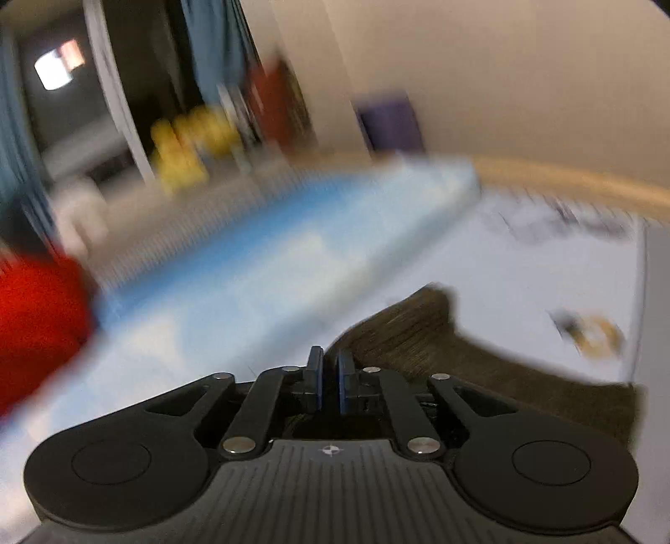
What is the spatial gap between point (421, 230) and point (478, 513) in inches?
18.67

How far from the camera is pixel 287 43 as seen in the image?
3.055 feet

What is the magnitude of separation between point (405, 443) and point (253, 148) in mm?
1226

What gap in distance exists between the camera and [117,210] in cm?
94.0

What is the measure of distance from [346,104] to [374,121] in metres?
0.191

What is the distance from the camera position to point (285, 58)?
91.5cm

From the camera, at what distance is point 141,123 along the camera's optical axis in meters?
1.391

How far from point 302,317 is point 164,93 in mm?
1788

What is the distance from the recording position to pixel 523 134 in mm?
734

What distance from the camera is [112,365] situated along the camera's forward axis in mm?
387

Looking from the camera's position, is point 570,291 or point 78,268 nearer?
point 570,291

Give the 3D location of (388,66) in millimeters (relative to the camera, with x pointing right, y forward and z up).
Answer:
(209, 945, 789)

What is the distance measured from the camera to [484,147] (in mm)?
865

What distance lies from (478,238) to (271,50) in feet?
3.761

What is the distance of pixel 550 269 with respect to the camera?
305mm

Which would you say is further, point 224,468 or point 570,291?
point 570,291

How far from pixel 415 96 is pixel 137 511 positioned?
1195 mm

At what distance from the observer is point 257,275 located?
51.6cm

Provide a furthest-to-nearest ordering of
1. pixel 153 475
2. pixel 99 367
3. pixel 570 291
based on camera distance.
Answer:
pixel 99 367
pixel 570 291
pixel 153 475

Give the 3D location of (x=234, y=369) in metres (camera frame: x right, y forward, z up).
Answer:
(-0.109, 0.329, -0.099)

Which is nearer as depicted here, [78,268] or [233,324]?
[233,324]

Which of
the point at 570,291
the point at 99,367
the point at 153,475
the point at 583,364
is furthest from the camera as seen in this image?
the point at 99,367

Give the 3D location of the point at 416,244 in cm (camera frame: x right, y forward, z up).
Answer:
(12.5, 44.9, 5.3)
